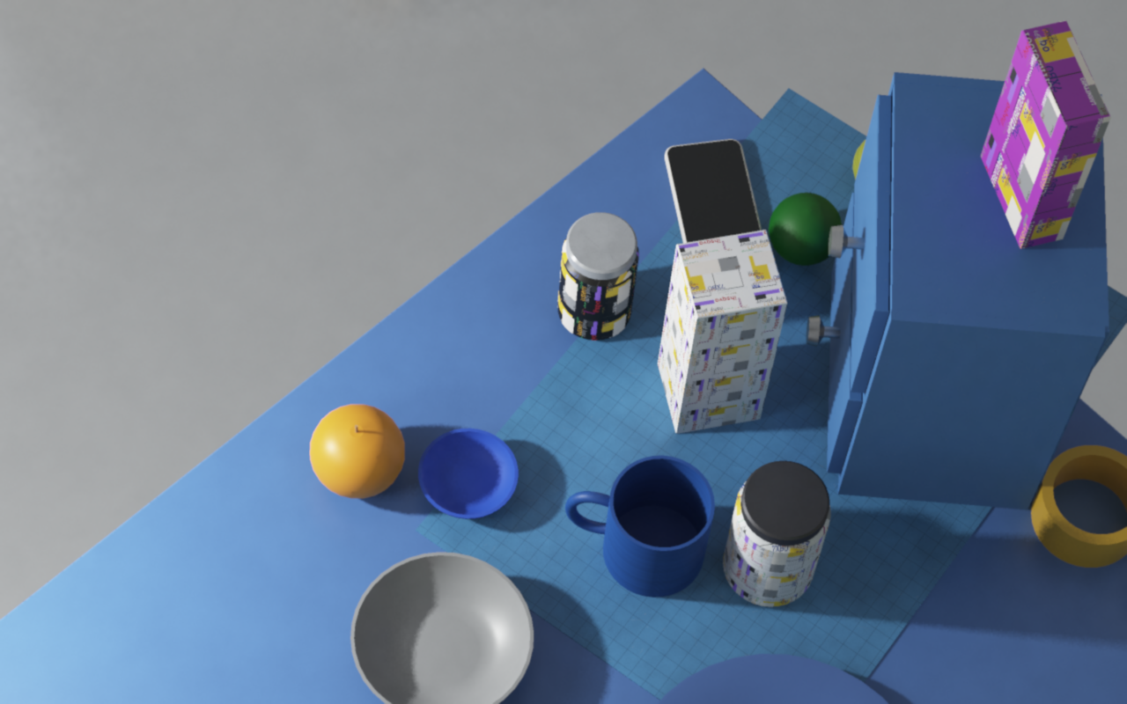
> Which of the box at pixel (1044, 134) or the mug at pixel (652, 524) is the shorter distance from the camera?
the box
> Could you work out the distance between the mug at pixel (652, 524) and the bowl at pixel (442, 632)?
0.21 m
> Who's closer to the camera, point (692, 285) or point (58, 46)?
point (692, 285)
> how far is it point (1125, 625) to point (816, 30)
1.28 m
